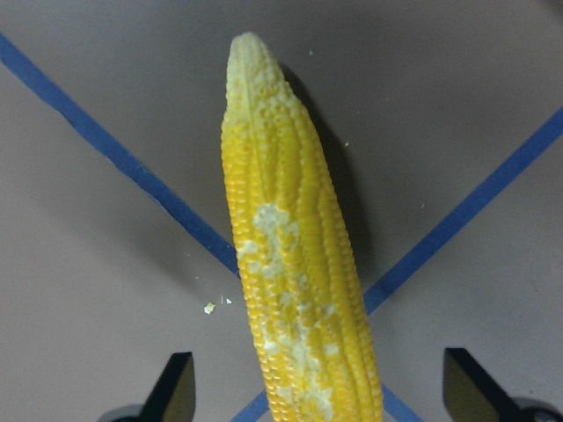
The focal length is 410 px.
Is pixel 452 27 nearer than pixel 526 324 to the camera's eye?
Yes

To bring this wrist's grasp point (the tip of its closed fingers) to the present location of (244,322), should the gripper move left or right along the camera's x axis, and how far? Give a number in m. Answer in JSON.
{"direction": "left", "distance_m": 0.032}

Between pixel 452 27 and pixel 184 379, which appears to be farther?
pixel 452 27

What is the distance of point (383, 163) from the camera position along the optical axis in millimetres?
195

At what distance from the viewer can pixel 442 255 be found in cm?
20.3

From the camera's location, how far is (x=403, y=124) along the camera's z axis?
0.19 meters

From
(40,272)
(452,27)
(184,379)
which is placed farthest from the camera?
(40,272)

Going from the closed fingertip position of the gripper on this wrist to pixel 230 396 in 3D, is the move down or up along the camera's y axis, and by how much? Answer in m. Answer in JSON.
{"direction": "down", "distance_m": 0.041}

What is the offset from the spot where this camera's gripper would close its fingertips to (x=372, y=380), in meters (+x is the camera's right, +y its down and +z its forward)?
(0.025, 0.014, 0.013)

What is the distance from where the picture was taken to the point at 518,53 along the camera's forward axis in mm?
186

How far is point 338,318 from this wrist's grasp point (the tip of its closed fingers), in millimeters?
18

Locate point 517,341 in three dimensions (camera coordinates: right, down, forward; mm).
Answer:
(121, 67, 211)

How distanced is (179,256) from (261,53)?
0.342 feet

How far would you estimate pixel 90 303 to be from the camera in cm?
20.8

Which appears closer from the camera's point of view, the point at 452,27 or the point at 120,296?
the point at 452,27

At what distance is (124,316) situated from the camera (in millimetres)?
209

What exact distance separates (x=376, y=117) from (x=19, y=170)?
17.3cm

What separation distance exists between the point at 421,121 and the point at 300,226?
0.273ft

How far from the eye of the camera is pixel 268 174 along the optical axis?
0.509ft

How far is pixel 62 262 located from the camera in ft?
0.67

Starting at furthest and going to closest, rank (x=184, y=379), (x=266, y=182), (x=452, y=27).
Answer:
(x=452, y=27)
(x=266, y=182)
(x=184, y=379)

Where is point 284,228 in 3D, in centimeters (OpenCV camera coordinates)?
(0.0, 0.6, 15.6)

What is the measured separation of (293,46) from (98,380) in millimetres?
196

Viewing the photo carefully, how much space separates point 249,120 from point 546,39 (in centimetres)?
14.2

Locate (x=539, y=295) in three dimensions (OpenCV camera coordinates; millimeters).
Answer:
(130, 42, 207)

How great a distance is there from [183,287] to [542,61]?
201 mm

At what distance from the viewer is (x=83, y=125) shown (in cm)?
19.3
